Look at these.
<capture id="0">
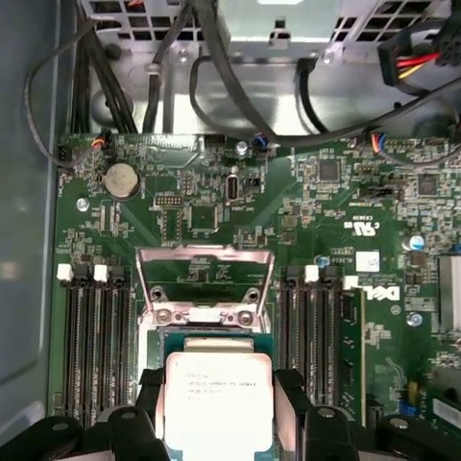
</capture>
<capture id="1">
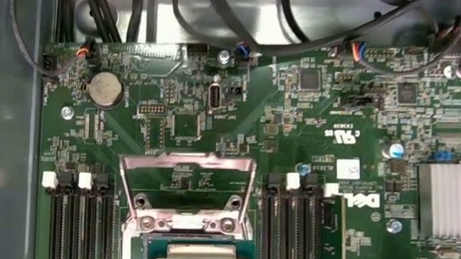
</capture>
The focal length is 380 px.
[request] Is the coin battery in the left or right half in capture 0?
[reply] left
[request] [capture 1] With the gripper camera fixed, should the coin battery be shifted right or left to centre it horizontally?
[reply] right
